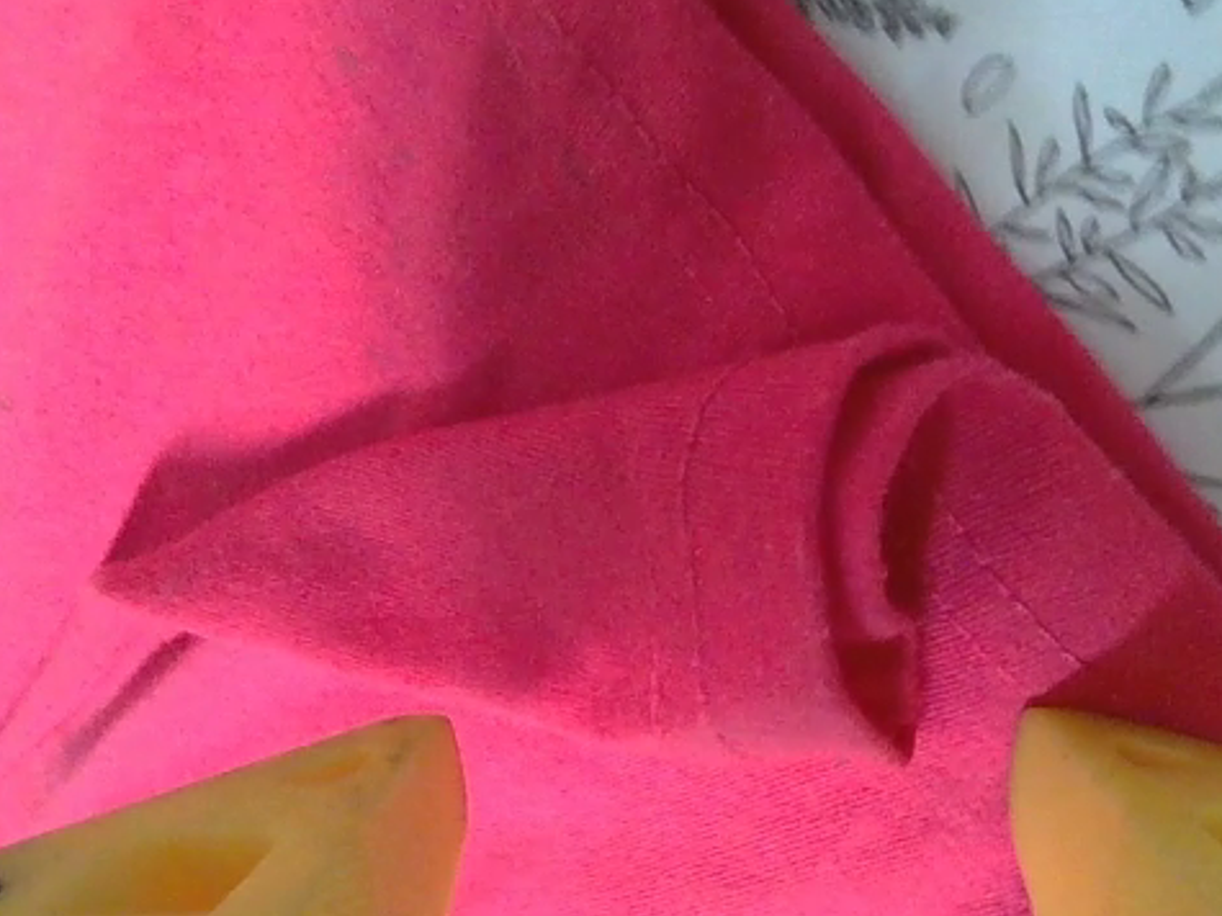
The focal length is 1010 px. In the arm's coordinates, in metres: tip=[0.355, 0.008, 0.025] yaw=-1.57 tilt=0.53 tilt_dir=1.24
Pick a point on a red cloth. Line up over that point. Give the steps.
Red cloth: at (423, 274)
Spot straight below the gripper: (751, 748)
Gap right in the image ≈ -0.040 m
Gap up in the image ≈ 0.042 m
Image right, in the arm's axes = (cos(yaw), sin(yaw)) = (cos(-1.57), sin(-1.57)) = (0.001, -1.000)
Image up, in the arm's axes = (-sin(yaw), cos(yaw)) = (1.000, 0.001)
Move = gap right · image right + gap up · image up = -0.040 · (0.001, -1.000) + 0.042 · (1.000, 0.001) = (0.042, 0.040) m
New position = tip + move = (0.355, 0.008) + (0.042, 0.040) = (0.397, 0.048) m
Distance to move = √(0.042² + 0.040²) = 0.058 m
Lined up before moving (within 0.02 m)? 0.058 ≥ 0.02, so no
